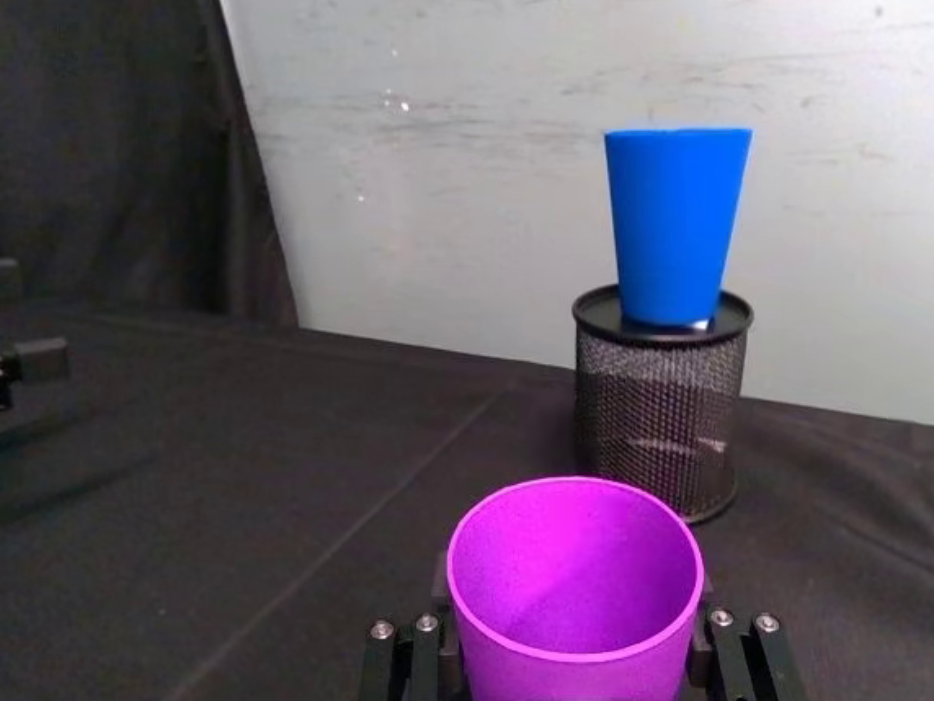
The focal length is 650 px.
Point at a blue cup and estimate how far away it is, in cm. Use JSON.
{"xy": [673, 177], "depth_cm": 25.6}
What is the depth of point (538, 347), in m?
0.810
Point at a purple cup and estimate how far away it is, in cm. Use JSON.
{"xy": [575, 575], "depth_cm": 16.1}
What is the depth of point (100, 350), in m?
0.551
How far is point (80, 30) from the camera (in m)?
0.682
